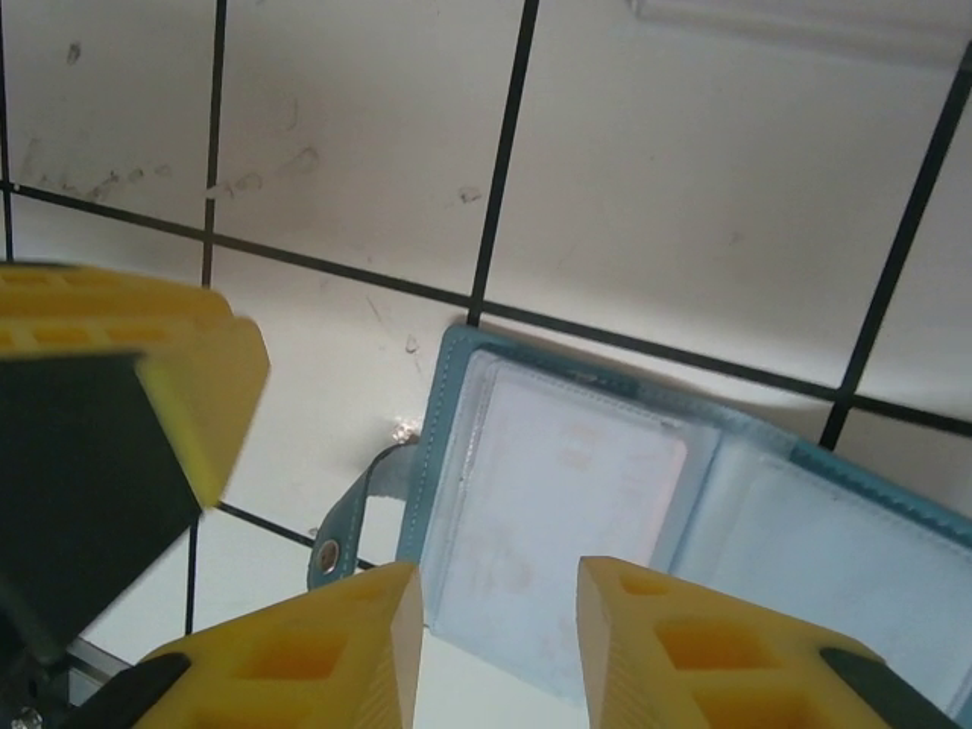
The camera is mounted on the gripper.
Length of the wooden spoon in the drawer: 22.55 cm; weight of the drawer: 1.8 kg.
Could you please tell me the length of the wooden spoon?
The wooden spoon is 22.55 cm long.
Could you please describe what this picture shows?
A blue-green wallet-like holder with clear pockets and a snap strap lies open on white tiles with dark grout lines, with yellow gripper parts in the foreground.
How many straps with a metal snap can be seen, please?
There is one strap with a metal snap.
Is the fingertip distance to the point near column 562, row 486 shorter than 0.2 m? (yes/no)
yes
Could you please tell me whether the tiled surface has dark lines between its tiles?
Yes, it does.
